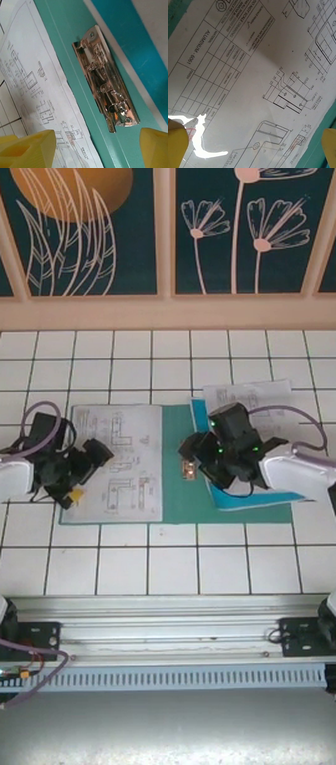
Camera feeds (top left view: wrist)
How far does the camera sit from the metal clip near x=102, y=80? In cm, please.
13.4 cm
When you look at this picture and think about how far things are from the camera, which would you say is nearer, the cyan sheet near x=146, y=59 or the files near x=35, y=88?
the cyan sheet
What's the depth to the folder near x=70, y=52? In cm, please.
16.1 cm
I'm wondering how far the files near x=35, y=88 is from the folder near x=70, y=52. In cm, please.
11.6 cm
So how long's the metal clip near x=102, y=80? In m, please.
0.098 m
